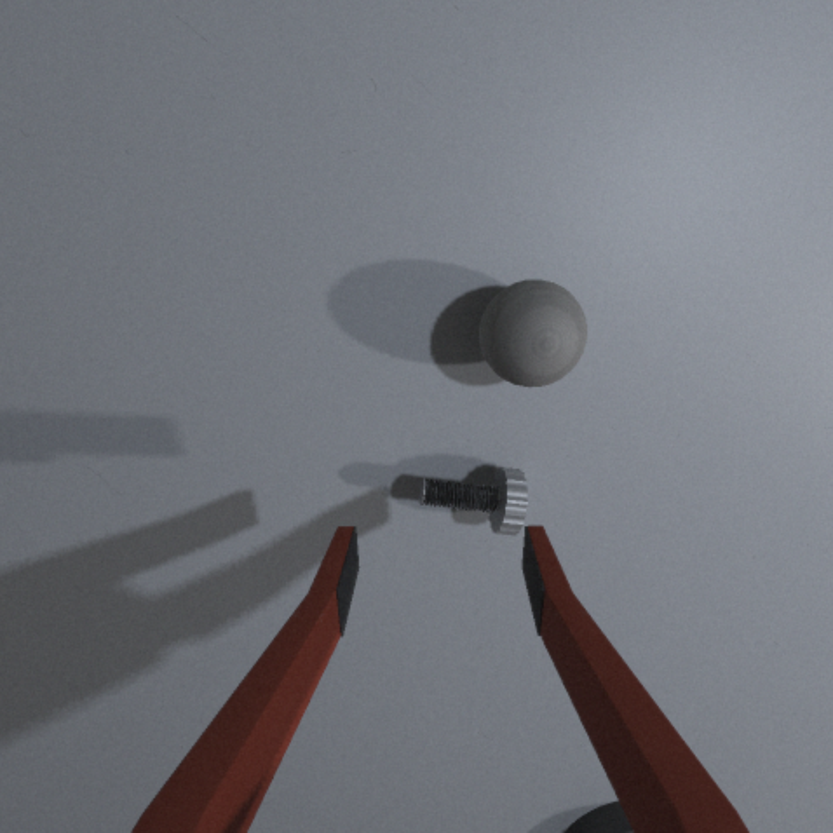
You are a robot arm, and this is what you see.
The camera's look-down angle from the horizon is 70°.
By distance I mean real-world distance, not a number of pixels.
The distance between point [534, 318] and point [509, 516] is 82mm.
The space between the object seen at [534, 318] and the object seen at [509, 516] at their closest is 39mm.
